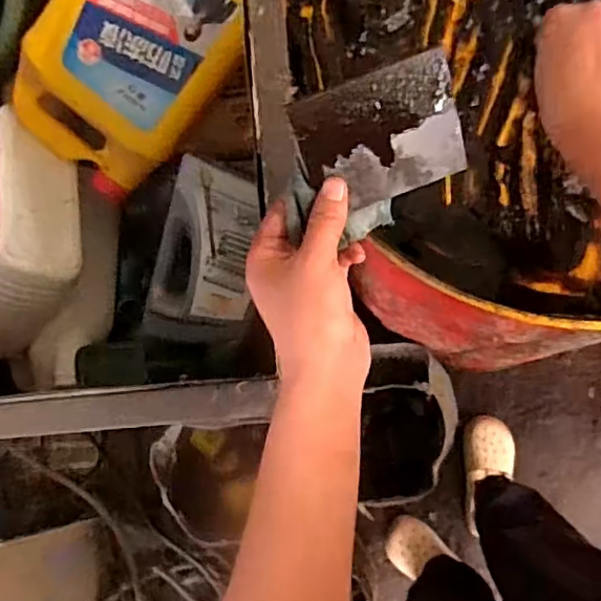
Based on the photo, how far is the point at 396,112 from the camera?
379 millimetres

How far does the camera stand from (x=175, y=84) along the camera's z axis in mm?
691

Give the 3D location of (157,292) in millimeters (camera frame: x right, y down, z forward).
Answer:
(-165, -7, 738)

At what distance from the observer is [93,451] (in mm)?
1534

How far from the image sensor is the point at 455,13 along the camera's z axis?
0.60 meters

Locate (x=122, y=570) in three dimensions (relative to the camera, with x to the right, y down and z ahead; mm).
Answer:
(-409, 621, 1404)

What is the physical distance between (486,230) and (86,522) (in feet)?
3.88

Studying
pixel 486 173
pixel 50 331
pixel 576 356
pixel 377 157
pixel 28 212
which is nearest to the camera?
pixel 377 157

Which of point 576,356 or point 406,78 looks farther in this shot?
point 576,356

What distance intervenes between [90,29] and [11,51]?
0.12 metres

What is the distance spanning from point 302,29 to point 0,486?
1187 millimetres

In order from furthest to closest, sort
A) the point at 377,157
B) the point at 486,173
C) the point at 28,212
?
the point at 28,212, the point at 486,173, the point at 377,157

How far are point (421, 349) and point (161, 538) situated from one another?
72.6 centimetres

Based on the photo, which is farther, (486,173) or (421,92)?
(486,173)

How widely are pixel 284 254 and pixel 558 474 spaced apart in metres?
1.19

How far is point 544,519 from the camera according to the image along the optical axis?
0.98m

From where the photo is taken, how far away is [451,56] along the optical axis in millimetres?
598

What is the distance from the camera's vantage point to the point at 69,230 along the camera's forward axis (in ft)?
2.32

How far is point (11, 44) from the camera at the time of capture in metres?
0.73

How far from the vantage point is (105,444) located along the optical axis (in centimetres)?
144.5

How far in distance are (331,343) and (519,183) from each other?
1.024 ft

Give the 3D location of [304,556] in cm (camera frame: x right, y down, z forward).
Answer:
(0.2, 14.0, 33.2)
